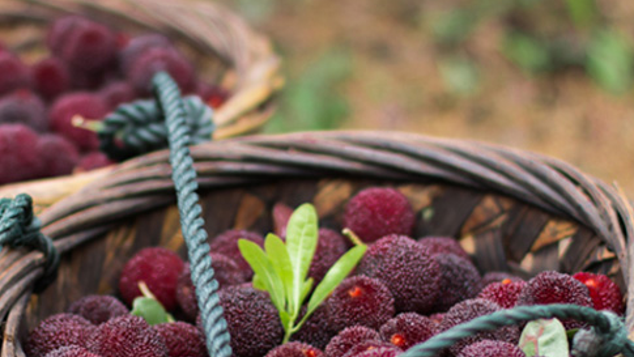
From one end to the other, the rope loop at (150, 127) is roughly 5 cm.
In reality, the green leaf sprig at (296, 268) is 3 cm wide.
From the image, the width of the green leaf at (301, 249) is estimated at 1 cm.
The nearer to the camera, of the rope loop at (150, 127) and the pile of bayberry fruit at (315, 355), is the pile of bayberry fruit.
